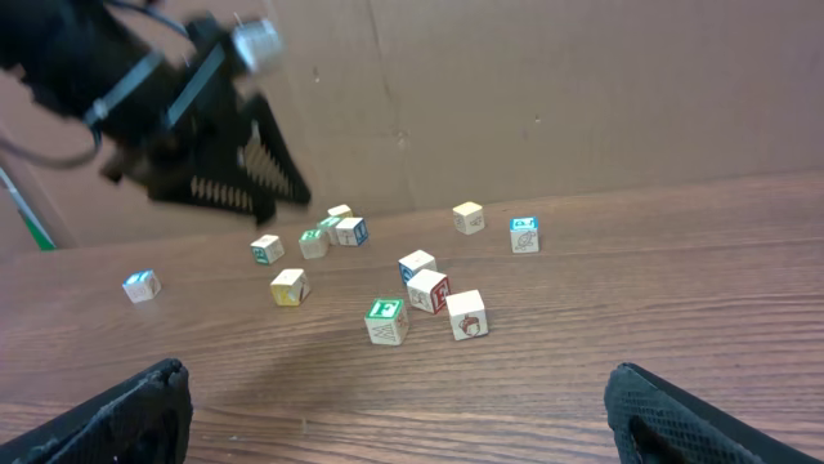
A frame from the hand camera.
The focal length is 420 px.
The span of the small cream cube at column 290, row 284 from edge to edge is 0.040 m.
